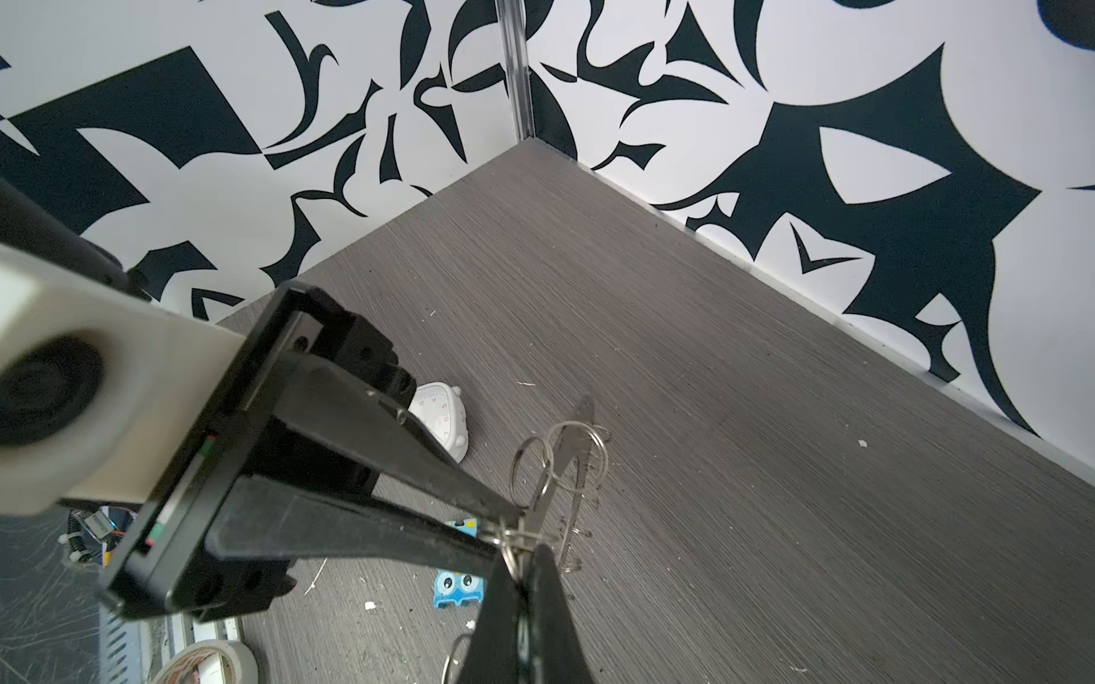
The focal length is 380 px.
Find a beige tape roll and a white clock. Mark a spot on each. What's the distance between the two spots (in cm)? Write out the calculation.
Beige tape roll: at (234, 659), depth ≈ 34.5 cm
White clock: at (435, 404), depth ≈ 44.0 cm
Gap across the image ≈ 25.9 cm
Depth gap = 44.0 − 34.5 = 9.5 cm
Distance = √(gap across the image² + depth gap²) = √(25.9² + 9.5²) = 27.6 cm
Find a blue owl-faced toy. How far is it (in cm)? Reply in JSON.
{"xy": [458, 587], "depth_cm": 35.5}
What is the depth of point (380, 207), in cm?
76.2
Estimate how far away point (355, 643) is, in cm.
35.9
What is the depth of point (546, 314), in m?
0.54
